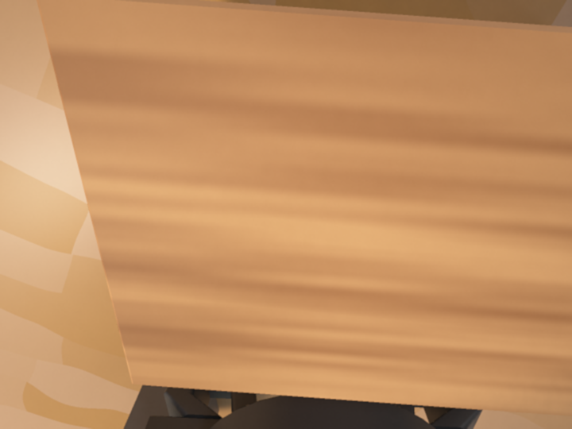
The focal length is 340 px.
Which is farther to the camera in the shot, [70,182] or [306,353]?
[70,182]

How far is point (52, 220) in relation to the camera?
12.6 cm

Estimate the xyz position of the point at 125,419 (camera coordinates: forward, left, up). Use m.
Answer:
(0.188, 0.088, -0.113)

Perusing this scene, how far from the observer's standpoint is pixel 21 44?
0.10 m

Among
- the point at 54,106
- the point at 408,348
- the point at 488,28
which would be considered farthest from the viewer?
the point at 54,106

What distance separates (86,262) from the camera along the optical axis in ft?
0.45

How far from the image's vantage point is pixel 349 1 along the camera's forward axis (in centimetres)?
9.0

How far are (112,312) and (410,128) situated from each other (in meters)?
0.15

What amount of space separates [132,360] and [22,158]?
0.317 feet

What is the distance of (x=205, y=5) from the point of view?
0.101ft

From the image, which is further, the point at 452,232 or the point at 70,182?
the point at 70,182

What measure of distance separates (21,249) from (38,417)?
119 millimetres

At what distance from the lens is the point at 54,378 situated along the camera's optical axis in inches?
6.80

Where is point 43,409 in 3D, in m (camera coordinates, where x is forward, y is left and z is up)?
(0.186, 0.132, -0.106)

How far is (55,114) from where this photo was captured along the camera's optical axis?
0.11 meters

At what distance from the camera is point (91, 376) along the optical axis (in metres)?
0.17

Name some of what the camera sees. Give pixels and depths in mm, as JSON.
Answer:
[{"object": "block", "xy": [327, 198], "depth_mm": 40}]

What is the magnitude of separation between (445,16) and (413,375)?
89 millimetres
